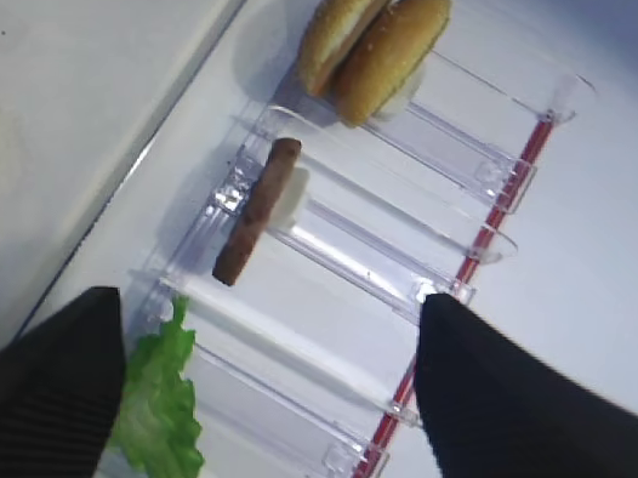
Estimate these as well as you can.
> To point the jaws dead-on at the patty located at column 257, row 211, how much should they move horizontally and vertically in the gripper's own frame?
left: 0.9cm / down: 4.7cm
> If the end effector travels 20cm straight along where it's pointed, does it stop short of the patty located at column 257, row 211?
no
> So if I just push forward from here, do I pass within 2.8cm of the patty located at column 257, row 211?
no
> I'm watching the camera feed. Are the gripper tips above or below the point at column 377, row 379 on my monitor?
above
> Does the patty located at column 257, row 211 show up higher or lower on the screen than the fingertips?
higher
